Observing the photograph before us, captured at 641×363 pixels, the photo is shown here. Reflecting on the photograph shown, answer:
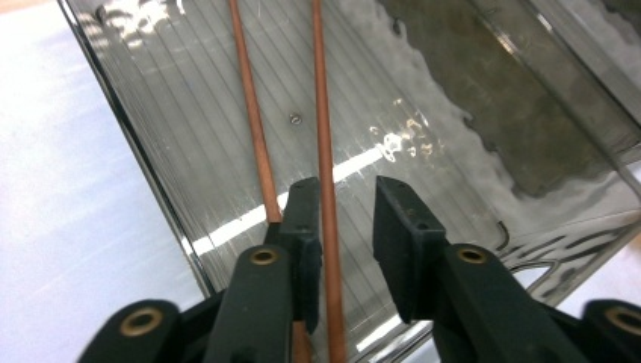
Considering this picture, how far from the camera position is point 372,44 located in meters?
0.220

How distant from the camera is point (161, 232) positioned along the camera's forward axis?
16.6 centimetres

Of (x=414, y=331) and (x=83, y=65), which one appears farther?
(x=83, y=65)

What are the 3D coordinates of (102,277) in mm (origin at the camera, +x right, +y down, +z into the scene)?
(-104, 46, 155)

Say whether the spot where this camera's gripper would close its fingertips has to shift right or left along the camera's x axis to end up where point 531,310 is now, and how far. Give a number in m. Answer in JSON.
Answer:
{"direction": "right", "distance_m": 0.025}

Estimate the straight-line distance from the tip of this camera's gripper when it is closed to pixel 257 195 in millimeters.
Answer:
81

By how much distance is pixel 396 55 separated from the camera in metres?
0.205

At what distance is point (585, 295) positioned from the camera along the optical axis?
7.42 inches

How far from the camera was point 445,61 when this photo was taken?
6.89 inches

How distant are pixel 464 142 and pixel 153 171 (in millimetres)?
176

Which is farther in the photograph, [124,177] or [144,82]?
[144,82]

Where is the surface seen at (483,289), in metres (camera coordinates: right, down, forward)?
(0.030, 0.020, 0.060)

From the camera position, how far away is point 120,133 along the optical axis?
181mm

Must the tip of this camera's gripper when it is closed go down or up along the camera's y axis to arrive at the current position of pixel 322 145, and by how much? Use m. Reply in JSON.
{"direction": "up", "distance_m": 0.027}

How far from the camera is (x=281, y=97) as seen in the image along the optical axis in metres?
0.204

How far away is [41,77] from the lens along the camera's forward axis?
185 mm

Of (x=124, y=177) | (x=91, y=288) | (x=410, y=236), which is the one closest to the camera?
(x=410, y=236)

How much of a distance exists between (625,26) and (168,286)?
0.352m

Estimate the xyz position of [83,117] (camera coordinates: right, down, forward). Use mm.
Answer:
(-131, -36, 181)

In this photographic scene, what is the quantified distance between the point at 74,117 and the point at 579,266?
0.243 metres

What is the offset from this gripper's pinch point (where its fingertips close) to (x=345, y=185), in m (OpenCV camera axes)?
(0.005, -0.004, 0.077)

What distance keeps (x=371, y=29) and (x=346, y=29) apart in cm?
2.1

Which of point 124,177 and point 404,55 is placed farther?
point 404,55

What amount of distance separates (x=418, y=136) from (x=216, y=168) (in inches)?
4.88

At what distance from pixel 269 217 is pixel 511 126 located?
0.128m

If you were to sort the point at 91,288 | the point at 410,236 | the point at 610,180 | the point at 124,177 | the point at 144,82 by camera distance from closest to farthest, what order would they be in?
the point at 410,236 < the point at 610,180 < the point at 91,288 < the point at 124,177 < the point at 144,82

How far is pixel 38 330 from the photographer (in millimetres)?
144
